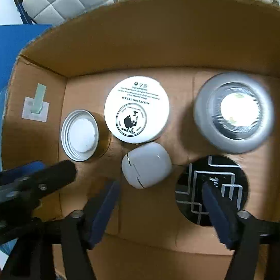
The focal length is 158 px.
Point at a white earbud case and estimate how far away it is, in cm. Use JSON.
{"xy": [146, 166], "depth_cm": 16.5}
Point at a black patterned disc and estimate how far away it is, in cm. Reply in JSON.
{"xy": [197, 180], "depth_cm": 14.3}
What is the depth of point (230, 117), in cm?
11.0
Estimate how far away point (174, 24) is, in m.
0.103
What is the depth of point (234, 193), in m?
0.131
